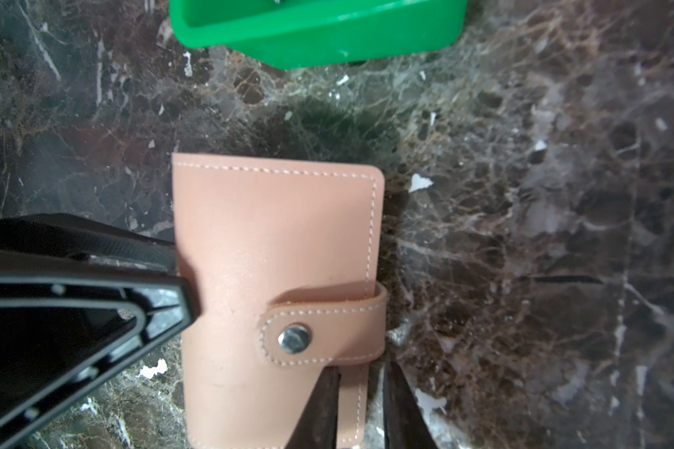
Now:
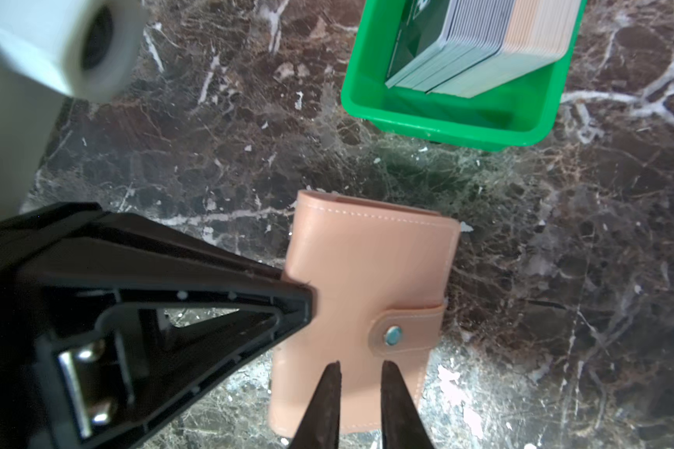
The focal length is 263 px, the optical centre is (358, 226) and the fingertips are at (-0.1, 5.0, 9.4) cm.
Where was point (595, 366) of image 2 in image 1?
[671, 373]
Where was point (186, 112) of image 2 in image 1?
[89, 120]
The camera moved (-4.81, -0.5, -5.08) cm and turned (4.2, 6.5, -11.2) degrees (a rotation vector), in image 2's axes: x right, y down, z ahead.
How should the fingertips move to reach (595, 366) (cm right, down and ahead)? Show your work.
In image 1: (671, 373)
Lens distortion: small
Corrected for the turn = (671, 373) rotated by (-4.2, -6.5, 11.2) degrees = (588, 434)
Shift in y = 434 - 366 = 68 px
Pixels from centre = 434 - 226 = 208 px
Depth = (focal length · move down - pixels from centre · move ahead) / shift = (263 · (-0.5) - 208 · (-5.08)) / 68 = (-131.5 - (-1056.64)) / 68 = 925.14 / 68 = 13.6 cm
Right of the camera ≈ 12.4 cm
Down from the camera ≈ 6.8 cm
From the fingertips = (right, down, depth) - fingertips = (12.4, 6.8, 13.6) - (-0.1, 5.0, 9.4) = (12.5, 1.8, 4.2) cm
Between the fingers? no
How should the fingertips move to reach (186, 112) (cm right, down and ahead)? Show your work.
In image 1: (89, 120)
Lens distortion: small
Corrected for the turn = (89, 120) rotated by (-4.2, -6.5, 11.2) degrees = (60, 73)
Shift in x = 60 - 186 = -126 px
Pixels from centre = 60 - 358 = -298 px
Depth = (focal length · move right - pixels from centre · move ahead) / shift = (263 · (-4.81) - (-298) · (-5.08)) / (-126) = (-1265.03 - 1513.84) / (-126) = -2778.87 / (-126) = 22.1 cm
Right of the camera ≈ -14.5 cm
Down from the camera ≈ -9.0 cm
From the fingertips = (right, down, depth) - fingertips = (-14.5, -9.0, 22.1) - (-0.1, 5.0, 9.4) = (-14.4, -14.0, 12.7) cm
Between the fingers? no
